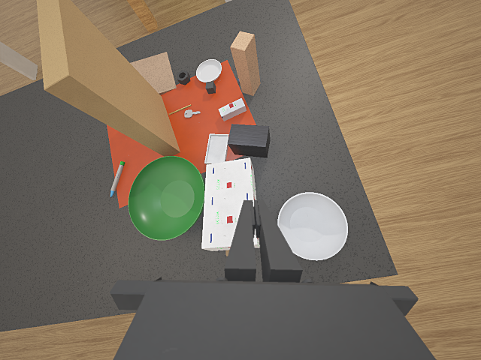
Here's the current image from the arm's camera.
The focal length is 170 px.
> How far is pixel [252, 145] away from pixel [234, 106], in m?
0.14
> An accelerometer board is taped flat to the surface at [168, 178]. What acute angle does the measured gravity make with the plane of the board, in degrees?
61
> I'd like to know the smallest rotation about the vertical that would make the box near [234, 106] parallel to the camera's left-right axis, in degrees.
21
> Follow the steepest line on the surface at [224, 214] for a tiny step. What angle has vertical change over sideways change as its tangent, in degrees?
14
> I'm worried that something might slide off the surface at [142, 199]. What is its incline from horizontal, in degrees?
45
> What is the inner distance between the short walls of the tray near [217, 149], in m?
0.07
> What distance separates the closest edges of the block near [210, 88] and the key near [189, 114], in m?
0.06
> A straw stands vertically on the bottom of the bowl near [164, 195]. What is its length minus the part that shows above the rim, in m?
0.05
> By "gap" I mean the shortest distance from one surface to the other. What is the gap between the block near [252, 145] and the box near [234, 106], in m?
0.06
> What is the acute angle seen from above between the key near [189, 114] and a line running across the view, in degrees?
1
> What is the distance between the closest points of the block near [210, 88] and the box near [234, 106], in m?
0.07
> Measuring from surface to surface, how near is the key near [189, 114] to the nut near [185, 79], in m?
0.09
